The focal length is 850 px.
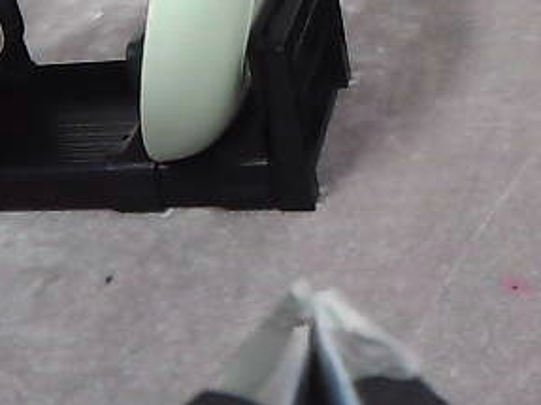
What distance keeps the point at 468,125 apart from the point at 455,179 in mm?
43

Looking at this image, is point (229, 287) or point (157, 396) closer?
point (157, 396)

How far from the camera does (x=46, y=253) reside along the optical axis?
1.219 feet

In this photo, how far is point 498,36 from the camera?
45.1 centimetres

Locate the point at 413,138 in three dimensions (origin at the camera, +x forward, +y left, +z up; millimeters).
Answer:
(389, -66, 30)

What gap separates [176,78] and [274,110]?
0.06 m

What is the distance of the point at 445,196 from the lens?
0.35m

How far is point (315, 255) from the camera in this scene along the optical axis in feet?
1.10

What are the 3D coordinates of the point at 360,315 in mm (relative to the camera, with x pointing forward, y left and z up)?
(306, -32, -40)

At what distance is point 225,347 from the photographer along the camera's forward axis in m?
0.31

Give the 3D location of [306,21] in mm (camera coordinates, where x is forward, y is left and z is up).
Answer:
(357, -15, 77)

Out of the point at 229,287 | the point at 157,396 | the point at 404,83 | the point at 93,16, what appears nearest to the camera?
the point at 157,396

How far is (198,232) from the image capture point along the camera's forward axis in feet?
1.19

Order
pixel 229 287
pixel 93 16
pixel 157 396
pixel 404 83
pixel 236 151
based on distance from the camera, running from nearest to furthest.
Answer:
pixel 157 396 < pixel 229 287 < pixel 236 151 < pixel 404 83 < pixel 93 16

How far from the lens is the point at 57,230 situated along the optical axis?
1.257 ft

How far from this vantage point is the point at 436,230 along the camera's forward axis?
33.5 centimetres

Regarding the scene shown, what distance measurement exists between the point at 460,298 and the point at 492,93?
141 mm

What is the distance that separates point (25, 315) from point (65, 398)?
5.1 centimetres

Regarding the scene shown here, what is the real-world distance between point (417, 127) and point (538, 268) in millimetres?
111

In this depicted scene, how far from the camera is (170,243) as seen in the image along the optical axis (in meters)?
0.36

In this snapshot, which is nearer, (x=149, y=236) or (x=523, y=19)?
(x=149, y=236)

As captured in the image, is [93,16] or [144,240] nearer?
[144,240]

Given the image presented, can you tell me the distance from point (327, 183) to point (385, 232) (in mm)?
45
